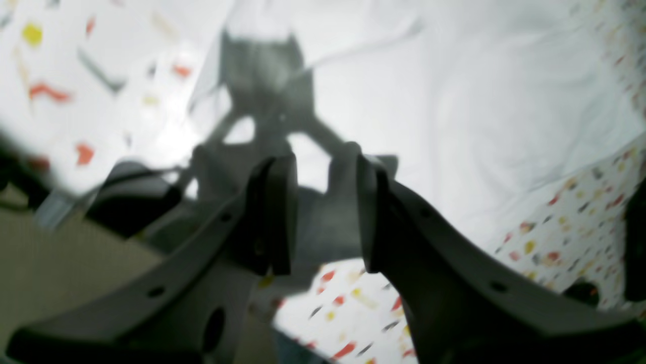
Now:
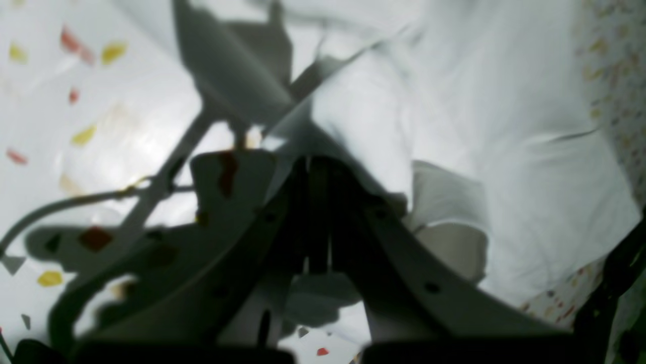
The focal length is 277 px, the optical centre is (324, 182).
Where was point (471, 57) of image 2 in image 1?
out of view
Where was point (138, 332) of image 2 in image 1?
on the gripper
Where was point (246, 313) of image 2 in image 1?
on the gripper
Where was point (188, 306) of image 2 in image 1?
on the gripper
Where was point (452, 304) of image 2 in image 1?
on the gripper
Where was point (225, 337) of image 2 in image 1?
on the gripper
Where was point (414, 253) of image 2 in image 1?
on the gripper
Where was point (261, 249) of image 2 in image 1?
on the gripper
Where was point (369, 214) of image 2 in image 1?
on the gripper
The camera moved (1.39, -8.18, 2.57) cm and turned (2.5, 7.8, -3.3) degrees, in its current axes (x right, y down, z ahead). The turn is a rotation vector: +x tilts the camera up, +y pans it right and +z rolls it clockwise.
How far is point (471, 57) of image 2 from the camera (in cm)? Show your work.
Match in image 1: out of view, so can't triangulate
Depth ≈ 16.1 cm
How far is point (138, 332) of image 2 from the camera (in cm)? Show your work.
Match in image 1: it moves with the camera, so can't triangulate
Depth ≈ 4.7 cm
